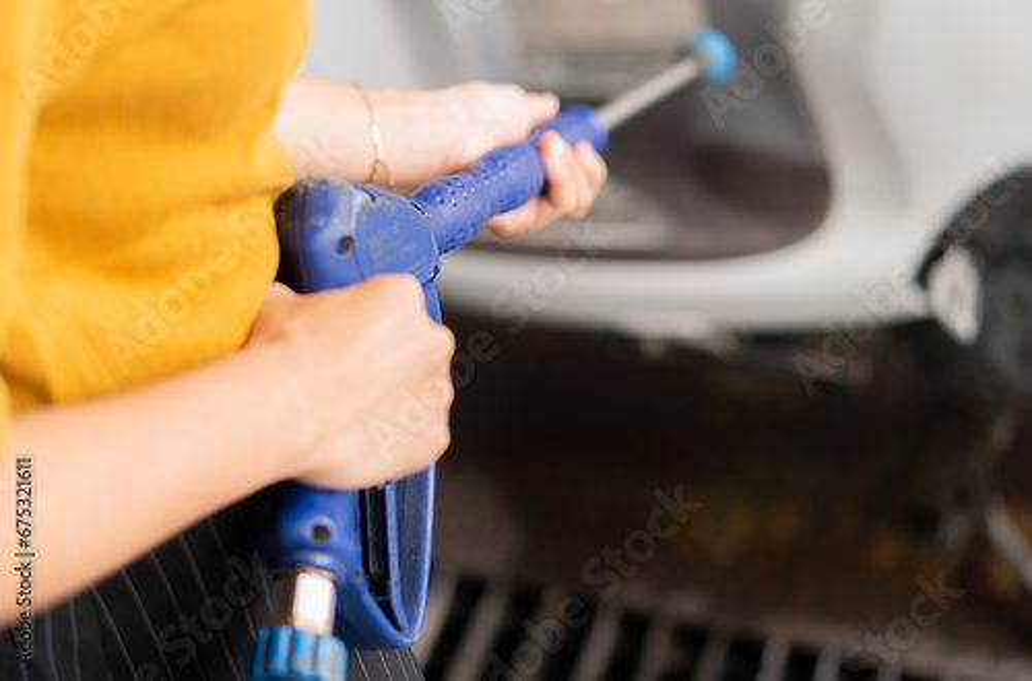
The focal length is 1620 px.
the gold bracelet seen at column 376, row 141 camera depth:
0.904 meters
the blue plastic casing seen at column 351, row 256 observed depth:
0.744 meters
